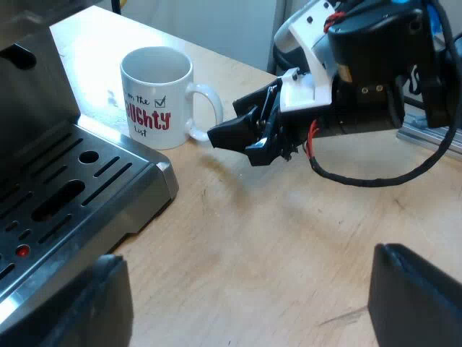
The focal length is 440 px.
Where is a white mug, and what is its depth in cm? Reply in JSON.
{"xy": [159, 87], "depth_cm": 46.6}
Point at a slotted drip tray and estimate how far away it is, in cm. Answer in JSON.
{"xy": [71, 173], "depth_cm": 41.4}
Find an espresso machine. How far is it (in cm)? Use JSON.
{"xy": [82, 187], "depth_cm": 41.0}
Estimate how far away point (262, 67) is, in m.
1.453
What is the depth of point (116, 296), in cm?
10.7
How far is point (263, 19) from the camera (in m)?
1.347
